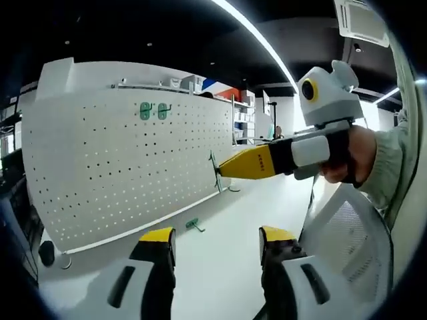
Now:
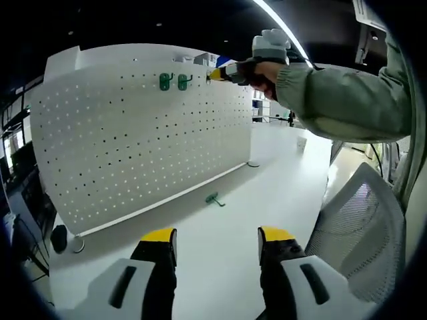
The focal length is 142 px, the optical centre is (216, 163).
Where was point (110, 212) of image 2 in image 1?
[95, 233]
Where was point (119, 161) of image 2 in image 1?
[103, 187]
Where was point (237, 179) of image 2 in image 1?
[218, 204]
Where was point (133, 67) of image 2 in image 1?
[116, 96]
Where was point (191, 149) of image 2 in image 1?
[171, 176]
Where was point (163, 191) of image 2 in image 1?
[144, 216]
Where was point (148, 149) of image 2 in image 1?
[130, 176]
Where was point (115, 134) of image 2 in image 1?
[98, 161]
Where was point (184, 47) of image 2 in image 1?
[172, 69]
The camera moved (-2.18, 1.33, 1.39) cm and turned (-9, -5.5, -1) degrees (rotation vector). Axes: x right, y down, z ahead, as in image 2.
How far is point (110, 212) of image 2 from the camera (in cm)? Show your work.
In image 1: (95, 233)
Lens distortion: too large to triangulate
Depth ≈ 26.0 cm
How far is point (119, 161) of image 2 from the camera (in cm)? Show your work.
In image 1: (103, 187)
Lens distortion: too large to triangulate
Depth ≈ 26.0 cm
